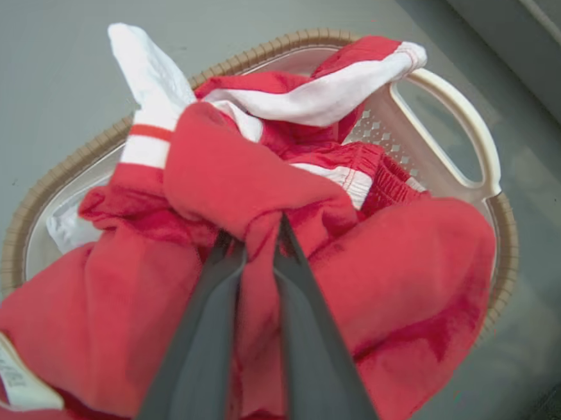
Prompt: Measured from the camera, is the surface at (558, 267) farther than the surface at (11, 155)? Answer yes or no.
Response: yes

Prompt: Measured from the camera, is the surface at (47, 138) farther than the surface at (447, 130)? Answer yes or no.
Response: no

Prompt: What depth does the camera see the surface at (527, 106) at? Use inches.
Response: 17.1 inches

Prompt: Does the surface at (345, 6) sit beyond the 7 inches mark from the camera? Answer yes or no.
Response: yes

